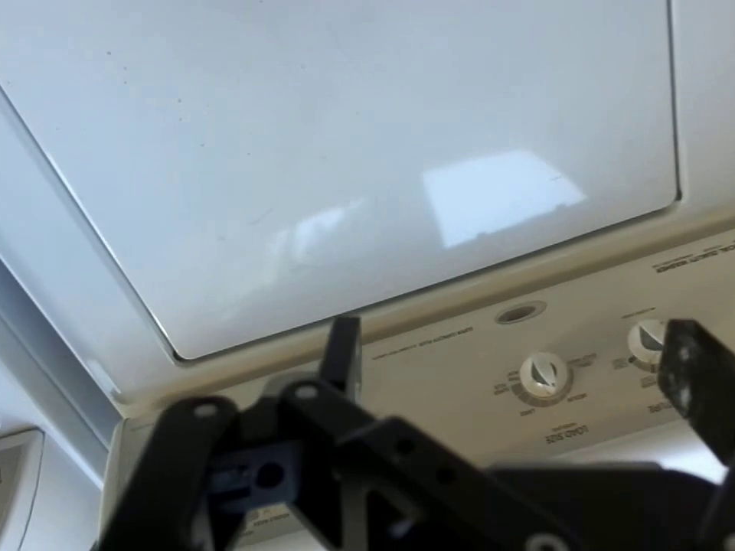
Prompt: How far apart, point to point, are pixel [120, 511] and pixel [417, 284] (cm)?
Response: about 46.2 cm

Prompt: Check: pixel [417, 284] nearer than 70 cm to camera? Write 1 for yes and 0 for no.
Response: 1

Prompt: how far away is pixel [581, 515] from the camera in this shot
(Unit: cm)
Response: about 8.2 cm

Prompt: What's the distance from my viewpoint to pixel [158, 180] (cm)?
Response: about 47.3 cm

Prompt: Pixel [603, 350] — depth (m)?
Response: about 0.475 m

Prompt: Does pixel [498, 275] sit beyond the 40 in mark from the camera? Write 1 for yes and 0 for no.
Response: 0

